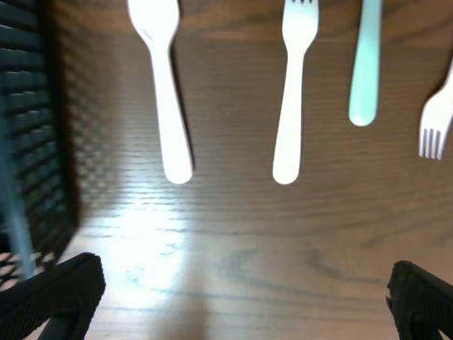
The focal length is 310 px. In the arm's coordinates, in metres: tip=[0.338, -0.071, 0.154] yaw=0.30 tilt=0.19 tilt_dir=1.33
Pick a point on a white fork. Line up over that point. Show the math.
White fork: pixel (301, 17)
Spot straight below the gripper: (225, 157)
Offset right in the picture: about 0.056 m
Offset up in the picture: about 0.106 m
Picture right, in the arm's axes = (cos(yaw), sin(yaw)) = (cos(0.30), sin(0.30)) = (0.955, 0.296)
Picture up, in the arm's axes = (-sin(yaw), cos(yaw)) = (-0.296, 0.955)
Move = offset right * picture right + offset up * picture up = 0.056 * (0.955, 0.296) + 0.106 * (-0.296, 0.955) = (0.022, 0.118) m
New position = tip + move = (0.338, -0.071) + (0.022, 0.118) = (0.360, 0.047) m
Length of the move = sqrt(0.022^2 + 0.118^2) = 0.120 m
Lined up already (within 0.02 m)? 0.120 >= 0.02, so no
